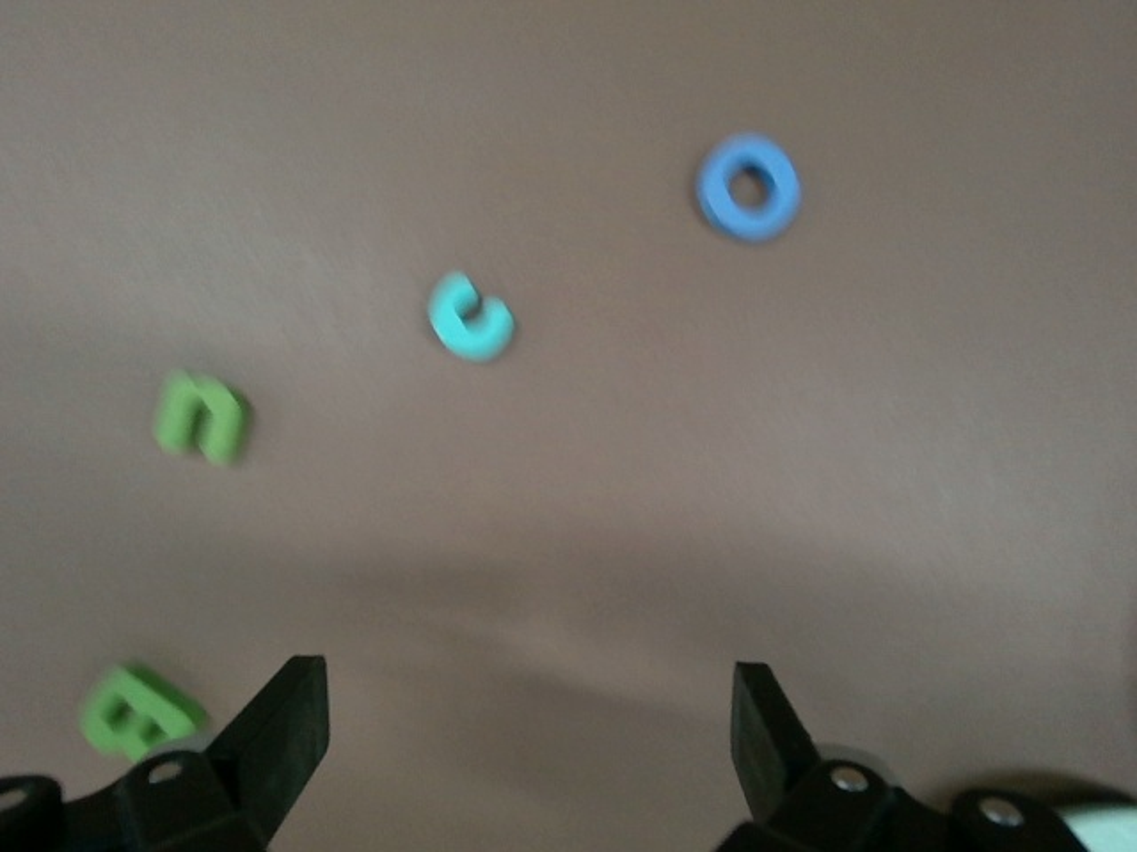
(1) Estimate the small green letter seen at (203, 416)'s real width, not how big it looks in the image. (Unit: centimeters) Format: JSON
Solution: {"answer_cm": 2.7}
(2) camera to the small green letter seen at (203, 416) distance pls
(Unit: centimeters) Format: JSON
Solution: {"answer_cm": 22.2}
